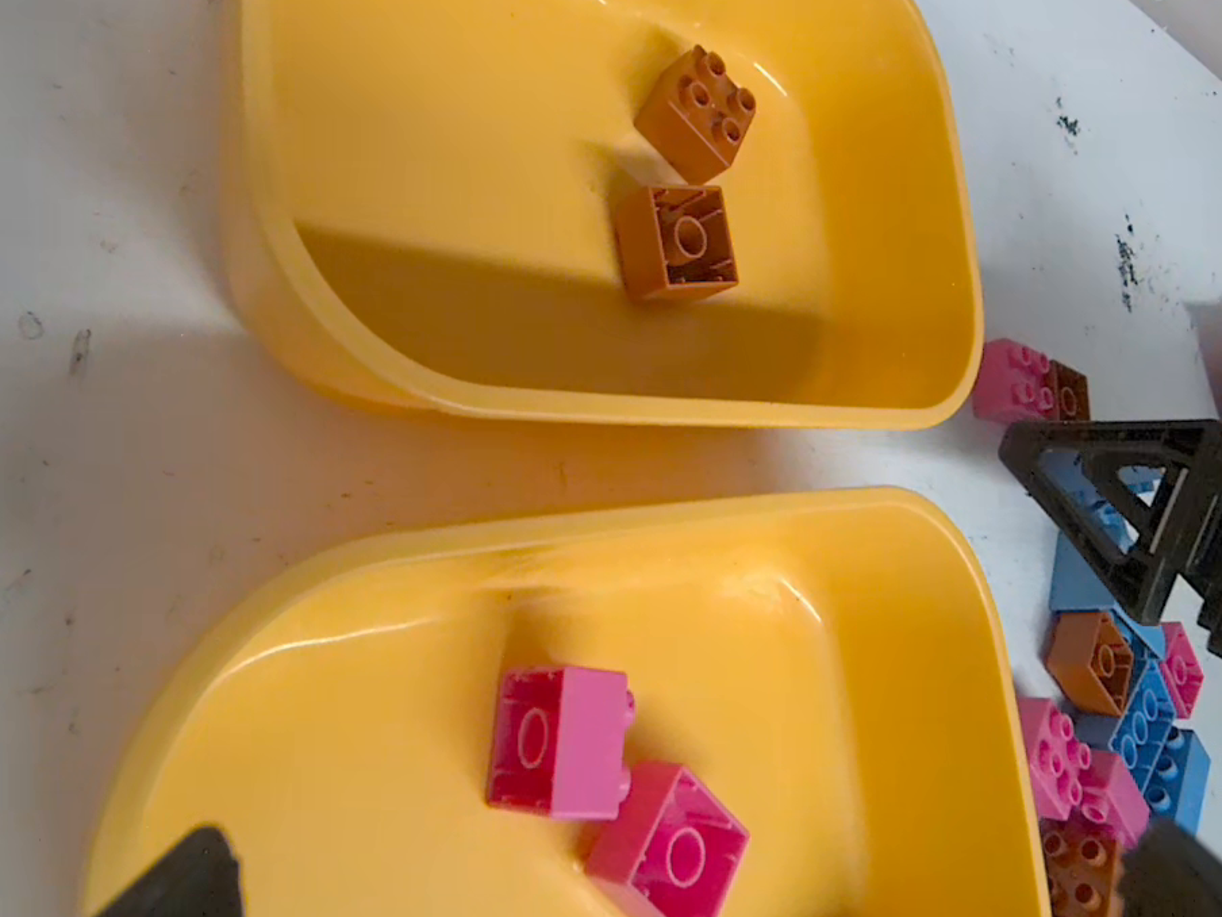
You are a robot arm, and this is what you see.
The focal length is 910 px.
> If sunlight bounced off a mirror at the studded pink cube seen at (1057, 758) and landed on the small brown lego seen at (698, 115), which way in the frame would the reflected light travel, right or left?
(a) right (b) left
b
> Turn the image a quarter turn anticlockwise: which of the studded pink cube seen at (1057, 758) or the small brown lego seen at (698, 115) is then nearer the right-hand edge?
(a) the small brown lego (b) the studded pink cube
b
> If the studded pink cube seen at (1057, 758) were put where the pink lego seen at (661, 859) is and the pink lego seen at (661, 859) where the studded pink cube seen at (1057, 758) is, would the pink lego seen at (661, 859) be moving toward the camera?
(a) no (b) yes
a
> Setting something down next to the pink lego seen at (661, 859) but not between the studded pink cube seen at (1057, 758) and the pink lego seen at (661, 859), which side of the pink lego seen at (661, 859) should it go, left or right?
(a) left (b) right
a
> Suppose the image is a map with north at the top. Is the studded pink cube seen at (1057, 758) north of the small brown lego seen at (698, 115)?
(a) yes (b) no
b
